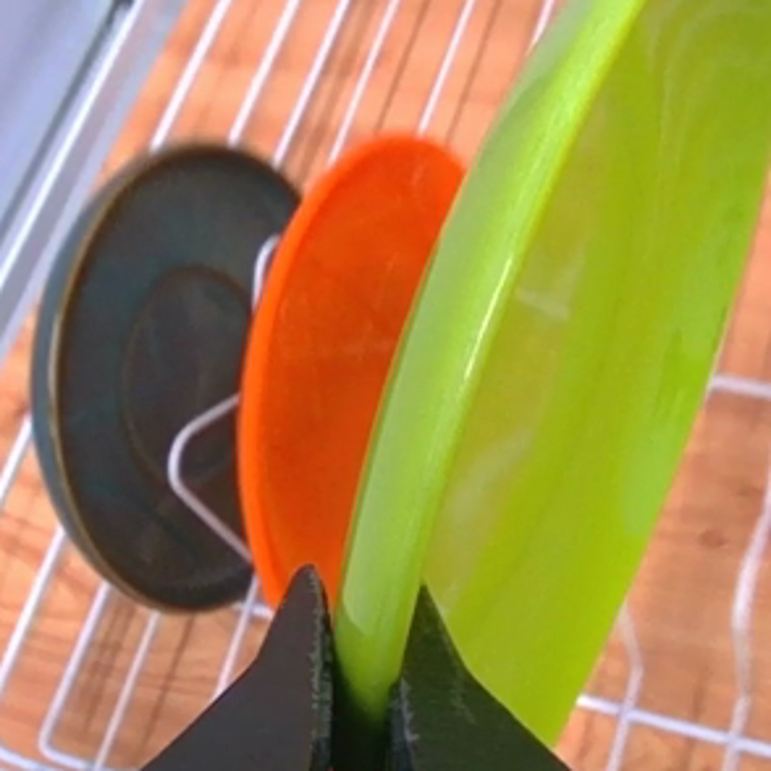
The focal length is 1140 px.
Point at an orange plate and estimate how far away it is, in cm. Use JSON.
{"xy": [342, 360], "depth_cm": 29.8}
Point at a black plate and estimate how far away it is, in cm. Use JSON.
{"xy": [145, 373], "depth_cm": 32.4}
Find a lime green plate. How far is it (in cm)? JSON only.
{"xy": [578, 295], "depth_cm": 18.0}
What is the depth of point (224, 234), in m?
0.344
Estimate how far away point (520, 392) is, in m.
0.176
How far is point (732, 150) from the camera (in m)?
0.194
